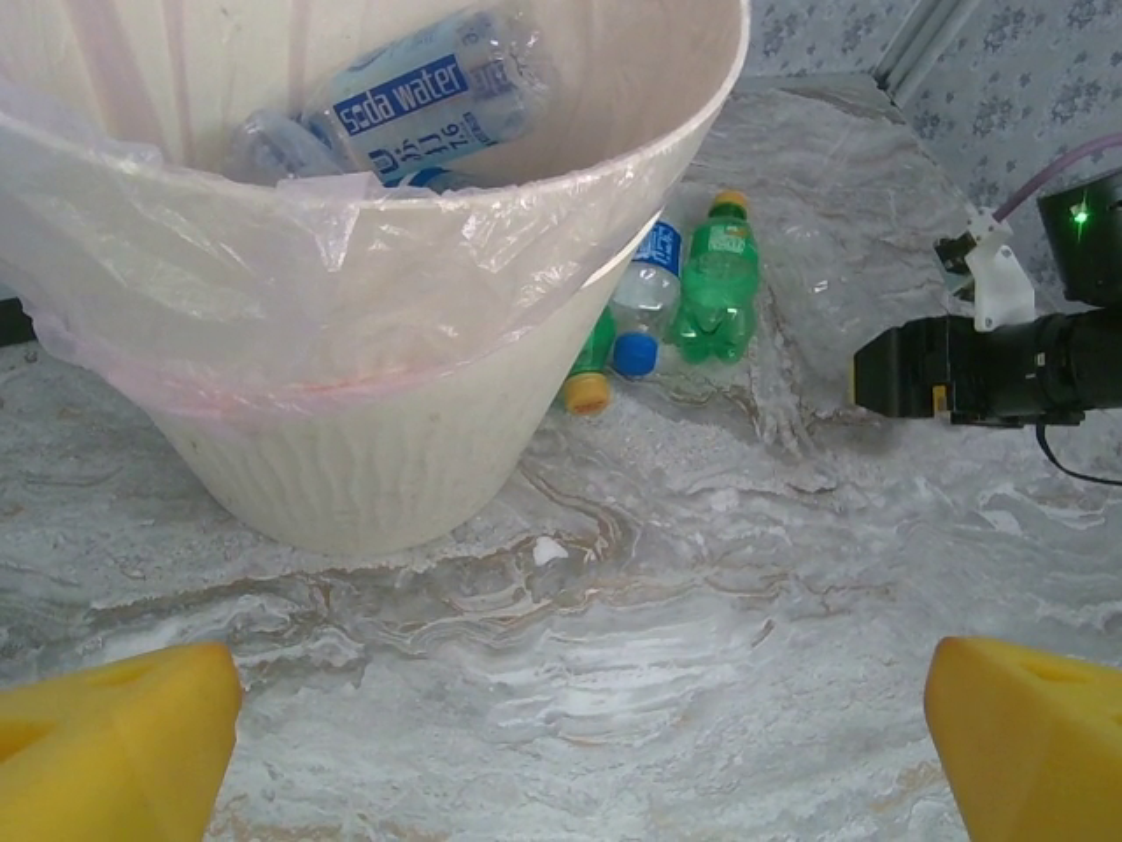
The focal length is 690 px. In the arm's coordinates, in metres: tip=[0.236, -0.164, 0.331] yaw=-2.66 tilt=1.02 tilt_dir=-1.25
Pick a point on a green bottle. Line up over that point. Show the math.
Green bottle: pixel (719, 290)
Spot straight below the gripper: (432, 801)
Error right in the picture ≈ 0.171 m
Error up in the picture ≈ 0.329 m
Picture right, in the arm's axes = (cos(yaw), sin(yaw)) = (cos(-2.66), sin(-2.66)) = (-0.886, -0.463)
Picture up, in the arm's axes = (-sin(yaw), cos(yaw)) = (0.463, -0.886)
Move = error right × picture right + error up × picture up = 0.171 × (-0.886, -0.463) + 0.329 × (0.463, -0.886) = (0.001, -0.371) m
Goal = tip + move = (0.236, -0.164) + (0.001, -0.371) = (0.237, -0.535) m
Length of the move = √(0.001² + (-0.371)²) = 0.371 m
Lined up already (within 0.02 m)? 0.371 ≥ 0.02, so no
